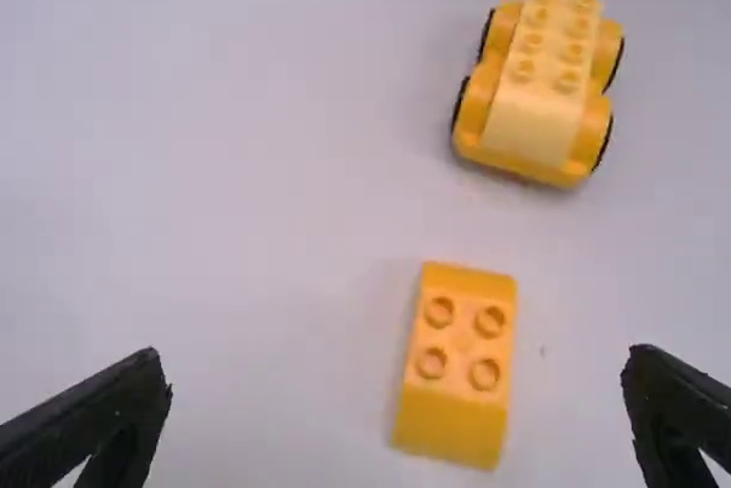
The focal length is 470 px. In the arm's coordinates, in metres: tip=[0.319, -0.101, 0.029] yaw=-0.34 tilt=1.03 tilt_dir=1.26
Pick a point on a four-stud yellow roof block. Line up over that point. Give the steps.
Four-stud yellow roof block: at (452, 415)
Where the gripper would land: (405, 416)
Offset right in the image ≈ 0.014 m
Offset up in the image ≈ 0.000 m
Image right, in the arm's axes = (cos(yaw), sin(yaw)) = (cos(-0.34), sin(-0.34)) = (0.943, -0.333)
Image up, in the arm's axes = (-sin(yaw), cos(yaw)) = (0.333, 0.943)
Move = offset right * image right + offset up * image up = 0.014 * (0.943, -0.333) + 0.000 * (0.333, 0.943) = (0.013, -0.005) m
Goal = tip + move = (0.319, -0.101) + (0.013, -0.005) = (0.332, -0.106) m
Length of the move = sqrt(0.013^2 + (-0.005)^2) = 0.014 m
Lined up before moving (within 0.02 m)? 0.014 < 0.02, so yes
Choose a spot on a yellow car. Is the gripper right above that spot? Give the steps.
Yellow car: at (533, 112)
Where the gripper would land: (405, 416)
Offset right in the image ≈ 0.049 m
Offset up in the image ≈ 0.098 m
Image right, in the arm's axes = (cos(yaw), sin(yaw)) = (cos(-0.34), sin(-0.34)) = (0.943, -0.333)
Image up, in the arm's axes = (-sin(yaw), cos(yaw)) = (0.333, 0.943)
Move = offset right * image right + offset up * image up = 0.049 * (0.943, -0.333) + 0.098 * (0.333, 0.943) = (0.079, 0.076) m
Goal = tip + move = (0.319, -0.101) + (0.079, 0.076) = (0.398, -0.025) m
Length of the move = sqrt(0.079^2 + 0.076^2) = 0.110 m
Lined up (within 0.02 m)? 0.110 >= 0.02, so no
